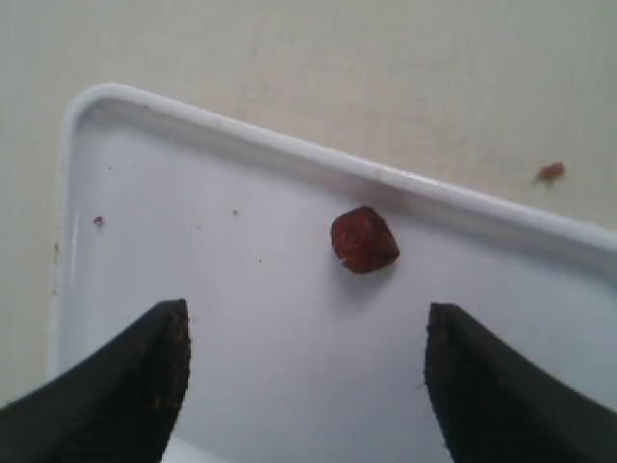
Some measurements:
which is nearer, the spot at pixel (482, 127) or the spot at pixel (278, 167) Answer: the spot at pixel (482, 127)
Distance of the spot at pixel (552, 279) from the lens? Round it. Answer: approximately 7 inches
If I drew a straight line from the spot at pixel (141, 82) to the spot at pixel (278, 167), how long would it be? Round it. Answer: approximately 3 inches
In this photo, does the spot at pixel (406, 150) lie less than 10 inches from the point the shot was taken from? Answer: yep
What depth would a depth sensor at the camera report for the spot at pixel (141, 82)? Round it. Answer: approximately 8 inches
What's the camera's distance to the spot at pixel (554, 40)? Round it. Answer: approximately 6 inches
